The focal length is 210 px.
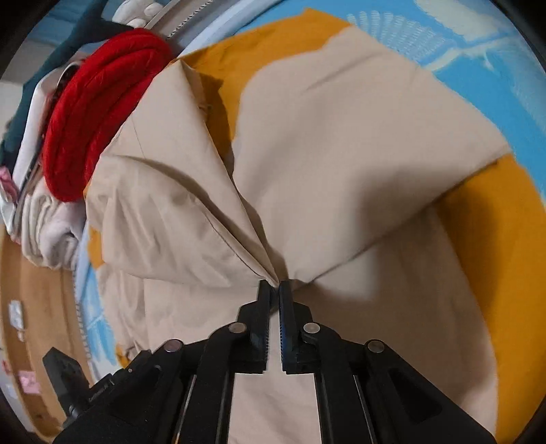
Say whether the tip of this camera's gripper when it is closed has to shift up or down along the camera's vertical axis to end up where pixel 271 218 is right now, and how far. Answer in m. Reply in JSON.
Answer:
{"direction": "up", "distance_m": 0.045}

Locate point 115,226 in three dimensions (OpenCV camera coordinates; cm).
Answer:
(-14.8, -0.5, 15.7)

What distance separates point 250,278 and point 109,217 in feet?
0.511

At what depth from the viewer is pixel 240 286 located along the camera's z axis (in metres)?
0.137

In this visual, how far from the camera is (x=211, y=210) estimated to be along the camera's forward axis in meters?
0.136

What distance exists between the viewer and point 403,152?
9.2 centimetres

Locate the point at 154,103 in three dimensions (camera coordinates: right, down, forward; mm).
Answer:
(-110, -119, 145)

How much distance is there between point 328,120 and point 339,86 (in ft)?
0.083

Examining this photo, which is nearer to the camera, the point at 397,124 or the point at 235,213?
the point at 397,124

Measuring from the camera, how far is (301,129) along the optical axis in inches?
4.57

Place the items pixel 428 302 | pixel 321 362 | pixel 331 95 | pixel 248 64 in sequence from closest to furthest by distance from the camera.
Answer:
1. pixel 321 362
2. pixel 428 302
3. pixel 331 95
4. pixel 248 64

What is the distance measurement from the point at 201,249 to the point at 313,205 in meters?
0.076

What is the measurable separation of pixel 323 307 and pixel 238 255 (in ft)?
0.192

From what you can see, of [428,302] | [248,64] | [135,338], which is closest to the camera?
[428,302]

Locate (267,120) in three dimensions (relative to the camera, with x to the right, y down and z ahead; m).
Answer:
(-0.004, -0.073, 0.124)

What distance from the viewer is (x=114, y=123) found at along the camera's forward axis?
381 millimetres

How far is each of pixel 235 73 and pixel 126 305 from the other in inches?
13.68

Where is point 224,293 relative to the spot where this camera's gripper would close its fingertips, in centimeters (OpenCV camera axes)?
(-3.7, 0.8, 1.7)

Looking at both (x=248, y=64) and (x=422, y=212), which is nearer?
(x=422, y=212)

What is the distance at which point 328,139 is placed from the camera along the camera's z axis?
0.366ft

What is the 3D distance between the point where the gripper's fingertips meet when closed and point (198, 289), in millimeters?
71

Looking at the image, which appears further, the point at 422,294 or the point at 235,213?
the point at 235,213

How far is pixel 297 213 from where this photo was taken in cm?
12.1

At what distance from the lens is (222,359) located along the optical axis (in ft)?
0.199

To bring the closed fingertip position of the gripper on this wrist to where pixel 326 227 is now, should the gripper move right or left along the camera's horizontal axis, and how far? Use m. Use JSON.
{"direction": "right", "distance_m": 0.027}

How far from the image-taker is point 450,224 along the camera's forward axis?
8.1cm

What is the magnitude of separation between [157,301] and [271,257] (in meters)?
0.146
